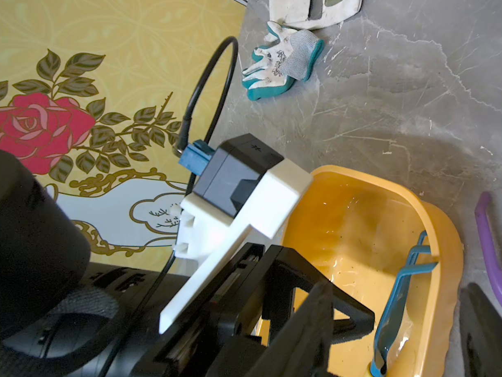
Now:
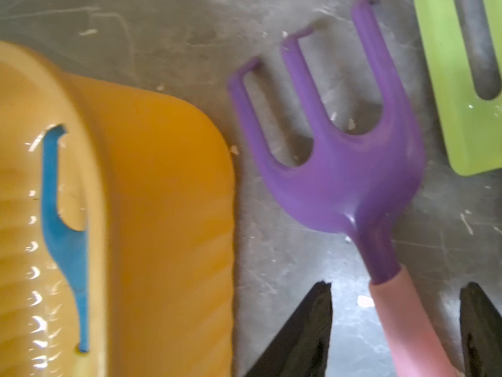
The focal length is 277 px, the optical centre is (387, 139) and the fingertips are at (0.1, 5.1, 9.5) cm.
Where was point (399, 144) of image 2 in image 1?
out of view
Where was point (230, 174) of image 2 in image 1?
[461, 263]
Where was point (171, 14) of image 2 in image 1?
[436, 153]
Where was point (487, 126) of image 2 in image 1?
out of view
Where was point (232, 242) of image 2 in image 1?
[454, 308]
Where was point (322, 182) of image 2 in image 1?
out of view
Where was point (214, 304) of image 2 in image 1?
[444, 348]
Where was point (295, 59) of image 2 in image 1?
out of view
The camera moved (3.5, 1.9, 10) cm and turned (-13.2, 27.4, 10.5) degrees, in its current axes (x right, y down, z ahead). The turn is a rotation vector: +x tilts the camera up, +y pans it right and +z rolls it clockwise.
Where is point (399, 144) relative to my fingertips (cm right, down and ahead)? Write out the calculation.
Same point in image 1: out of view, so can't triangulate
Depth by eye ~ 10.4 cm
Right of the camera = (x - centre x) * depth / focal length = (399 - 387) * 10.4 / 277 = 0.5 cm
Down from the camera = (y - centre y) * depth / focal length = (144 - 139) * 10.4 / 277 = 0.2 cm
From the fingertips = (right, down, depth) - fingertips = (0.5, 0.2, 10.4) - (0.1, 5.1, 9.5) = (0.4, -4.9, 0.9) cm
Between the fingers? no
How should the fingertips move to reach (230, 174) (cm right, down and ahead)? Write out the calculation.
Same point in image 1: (461, 263)
Lens distortion: small
Without the rotation = (461, 263) rotated by (13.2, -27.4, -10.5) degrees = (340, 188)
Shift in x = 340 - 230 = 110 px
Pixels from centre = 340 - 387 = -47 px
Depth = (focal length * move right - pixels from centre * move ahead) / shift = (277 * 3.5 - (-47) * 10) / 110 = (969.5 - (-470)) / 110 = 1439.5 / 110 = 13.1 cm
Right of the camera = (x - centre x) * depth / focal length = (230 - 387) * 13.1 / 277 = -7.4 cm
Down from the camera = (y - centre y) * depth / focal length = (174 - 139) * 13.1 / 277 = 1.7 cm
From the fingertips = (right, down, depth) - fingertips = (-7.4, 1.7, 13.1) - (0.1, 5.1, 9.5) = (-7.5, -3.4, 3.6) cm
Between the fingers? no
